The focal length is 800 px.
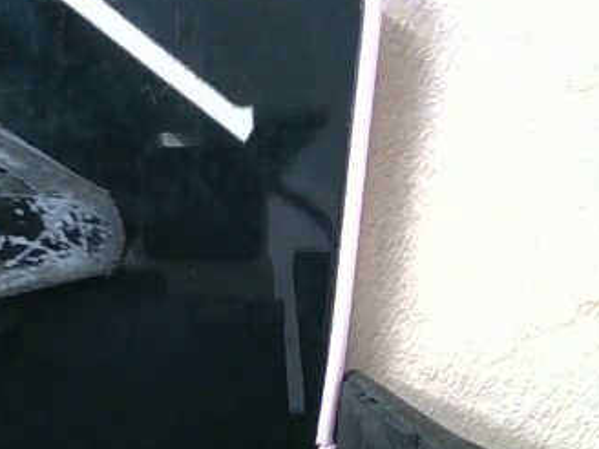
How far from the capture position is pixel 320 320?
0.14 meters

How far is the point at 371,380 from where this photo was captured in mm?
141

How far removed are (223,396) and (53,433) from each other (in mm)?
31

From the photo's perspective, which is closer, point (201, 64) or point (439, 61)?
point (201, 64)

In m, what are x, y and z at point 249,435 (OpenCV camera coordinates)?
(-0.009, 0.037, 0.137)

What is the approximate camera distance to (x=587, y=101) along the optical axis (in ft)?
0.48

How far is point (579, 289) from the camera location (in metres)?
0.14

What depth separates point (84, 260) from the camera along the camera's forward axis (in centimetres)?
12.6

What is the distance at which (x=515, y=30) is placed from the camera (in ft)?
0.50

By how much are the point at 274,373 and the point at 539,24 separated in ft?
0.25

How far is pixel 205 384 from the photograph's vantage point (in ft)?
0.45

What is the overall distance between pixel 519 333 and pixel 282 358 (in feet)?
0.14

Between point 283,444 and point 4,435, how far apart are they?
49 mm

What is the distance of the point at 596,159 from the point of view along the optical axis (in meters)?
0.14

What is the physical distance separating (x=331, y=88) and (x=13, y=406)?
0.08 meters

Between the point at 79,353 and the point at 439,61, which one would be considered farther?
the point at 439,61

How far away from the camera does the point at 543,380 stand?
0.14 meters

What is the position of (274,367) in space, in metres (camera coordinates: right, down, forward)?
(-0.005, 0.025, 0.137)

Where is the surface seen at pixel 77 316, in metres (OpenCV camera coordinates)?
(-0.038, 0.016, 0.133)

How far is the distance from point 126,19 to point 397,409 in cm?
7.6
